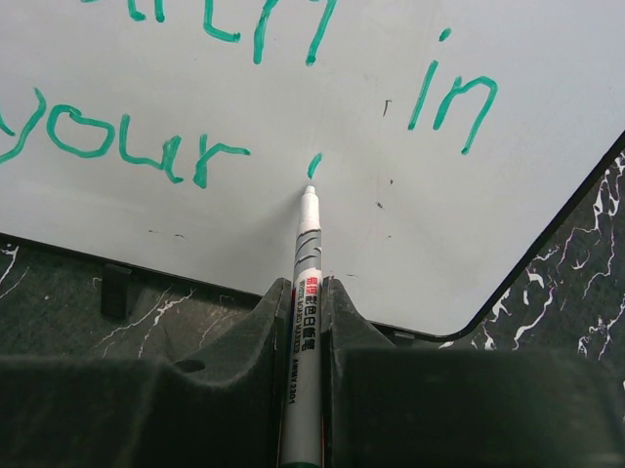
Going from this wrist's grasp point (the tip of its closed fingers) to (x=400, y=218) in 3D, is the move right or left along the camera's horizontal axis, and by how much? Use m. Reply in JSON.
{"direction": "right", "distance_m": 0.045}

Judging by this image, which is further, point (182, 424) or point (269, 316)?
point (269, 316)

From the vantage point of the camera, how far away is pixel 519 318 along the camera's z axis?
31.1 cm

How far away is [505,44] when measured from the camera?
0.158m

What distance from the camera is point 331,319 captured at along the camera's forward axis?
4.13 inches

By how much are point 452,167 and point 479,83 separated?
3.8 cm

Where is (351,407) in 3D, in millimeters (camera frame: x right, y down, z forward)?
(4, 16, 39)

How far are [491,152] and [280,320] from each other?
0.431ft

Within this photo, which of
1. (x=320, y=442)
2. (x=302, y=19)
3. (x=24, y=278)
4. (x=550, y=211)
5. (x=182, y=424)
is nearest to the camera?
(x=182, y=424)

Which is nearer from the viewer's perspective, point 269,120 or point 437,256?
point 269,120

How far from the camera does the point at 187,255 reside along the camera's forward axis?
0.221 meters

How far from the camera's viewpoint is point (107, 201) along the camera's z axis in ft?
0.661

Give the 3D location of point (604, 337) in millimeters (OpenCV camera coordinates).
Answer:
(234, 84, 327)

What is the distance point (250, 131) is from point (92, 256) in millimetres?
111

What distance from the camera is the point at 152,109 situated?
17.6 centimetres

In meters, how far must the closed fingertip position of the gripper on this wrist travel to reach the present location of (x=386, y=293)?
0.100

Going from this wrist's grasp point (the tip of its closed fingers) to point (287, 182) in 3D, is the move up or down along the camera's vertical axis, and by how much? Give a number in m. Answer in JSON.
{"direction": "up", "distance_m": 0.043}

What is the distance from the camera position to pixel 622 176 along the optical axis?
390 millimetres

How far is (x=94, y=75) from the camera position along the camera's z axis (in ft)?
0.550

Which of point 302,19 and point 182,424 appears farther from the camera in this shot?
point 302,19

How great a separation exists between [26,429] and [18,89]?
7.27 inches

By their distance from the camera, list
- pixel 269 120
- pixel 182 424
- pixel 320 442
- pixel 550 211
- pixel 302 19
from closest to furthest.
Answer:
pixel 182 424 → pixel 320 442 → pixel 302 19 → pixel 269 120 → pixel 550 211

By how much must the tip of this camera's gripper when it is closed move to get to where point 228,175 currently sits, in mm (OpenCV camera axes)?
(-36, -46, 44)

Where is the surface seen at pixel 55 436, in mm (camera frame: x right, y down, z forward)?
(-18, 14, 30)

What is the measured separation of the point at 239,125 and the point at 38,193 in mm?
102

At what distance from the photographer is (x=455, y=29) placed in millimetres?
155

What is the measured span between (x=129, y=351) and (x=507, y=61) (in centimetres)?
23.3
